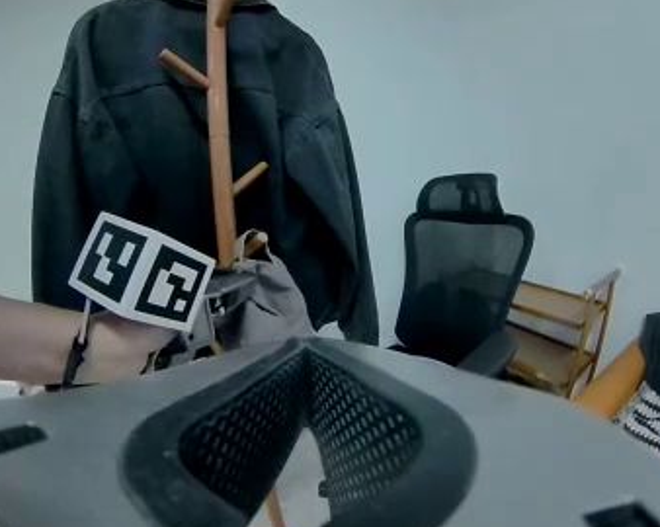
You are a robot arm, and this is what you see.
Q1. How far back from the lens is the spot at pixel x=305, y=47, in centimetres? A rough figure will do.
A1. about 48 cm

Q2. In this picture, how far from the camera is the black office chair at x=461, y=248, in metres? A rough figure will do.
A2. about 1.09 m

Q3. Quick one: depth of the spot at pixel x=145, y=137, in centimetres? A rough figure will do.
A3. about 37 cm

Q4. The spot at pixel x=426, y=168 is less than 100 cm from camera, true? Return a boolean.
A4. false

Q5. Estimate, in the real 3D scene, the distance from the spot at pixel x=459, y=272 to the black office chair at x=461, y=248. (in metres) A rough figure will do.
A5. about 0.09 m

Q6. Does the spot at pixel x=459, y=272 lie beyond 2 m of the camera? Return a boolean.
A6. false

